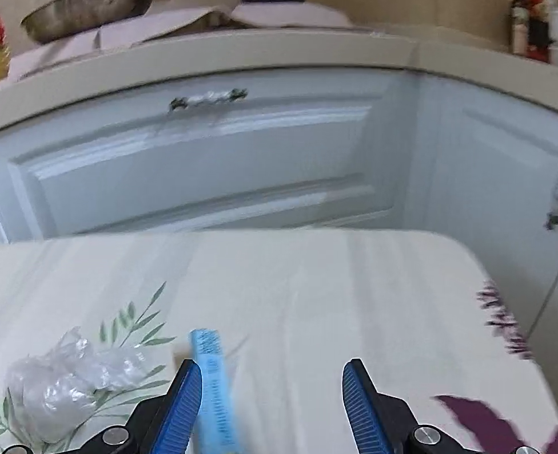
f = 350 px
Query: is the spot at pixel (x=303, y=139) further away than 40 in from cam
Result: No.
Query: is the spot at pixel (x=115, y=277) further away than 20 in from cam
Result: No.
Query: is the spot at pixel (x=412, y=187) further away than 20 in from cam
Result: Yes.
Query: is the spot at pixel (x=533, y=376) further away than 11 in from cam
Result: No.
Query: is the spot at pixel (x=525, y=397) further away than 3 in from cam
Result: Yes.
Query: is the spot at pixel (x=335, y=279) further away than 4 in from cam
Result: Yes.
